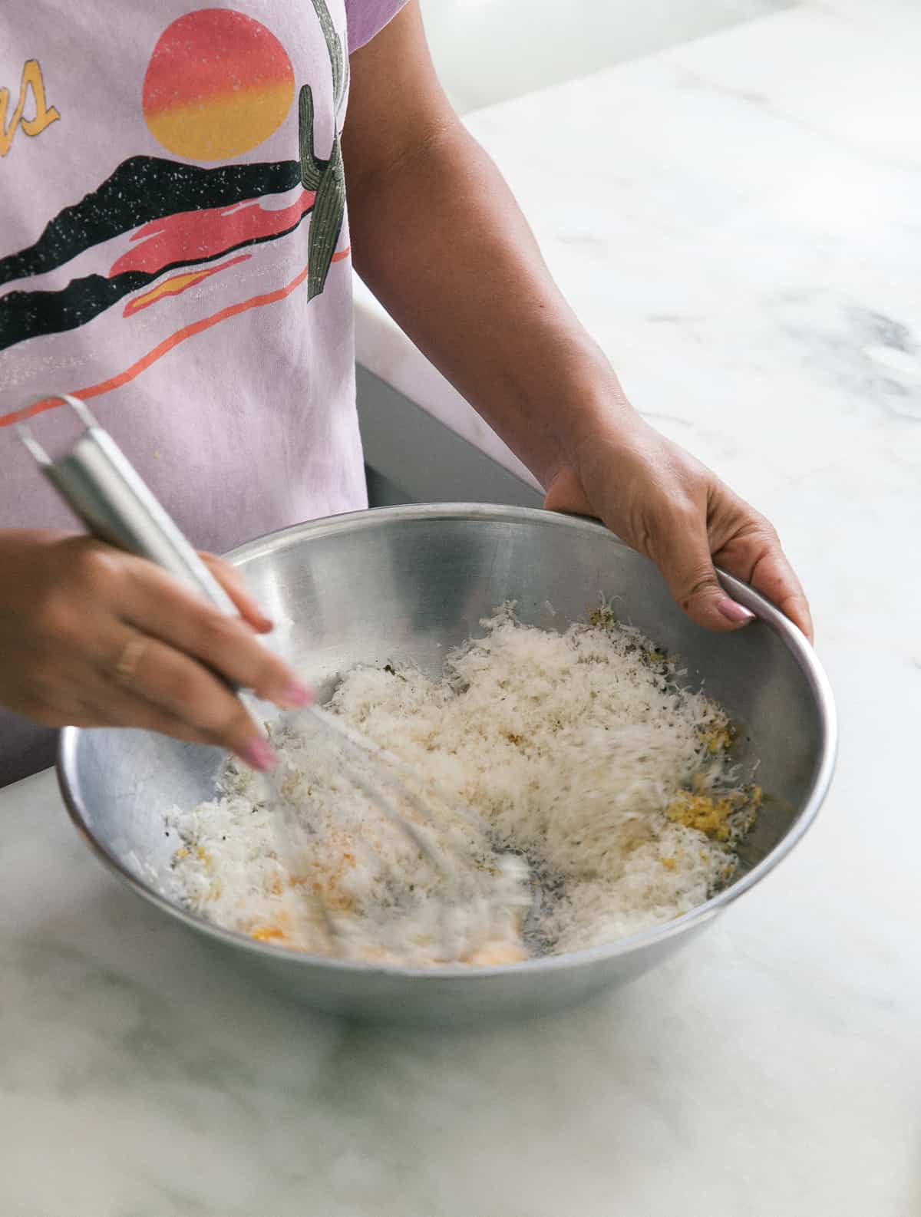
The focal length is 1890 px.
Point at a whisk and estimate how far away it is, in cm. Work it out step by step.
Position in the image: (358, 758)
Endpoints: (27, 423), (480, 948)
Size in the image = √((480 - 27)² + (948 - 423)²) = 693 px
True size ≈ 27.5 cm
Distance = focal length · true size / size in the image = 1890 · 27.5 / 693 = 75.0 cm
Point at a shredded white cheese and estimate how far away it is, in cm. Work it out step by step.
Position in the image: (523, 782)
Endpoints: (158, 878), (727, 752)
Size in the image = √((727 - 158)² + (878 - 752)²) = 583 px
True size ≈ 24.3 cm
Distance = focal length · true size / size in the image = 1890 · 24.3 / 583 = 78.8 cm
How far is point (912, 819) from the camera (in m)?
0.80
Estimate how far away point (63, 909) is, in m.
0.75
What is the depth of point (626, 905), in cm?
73.7
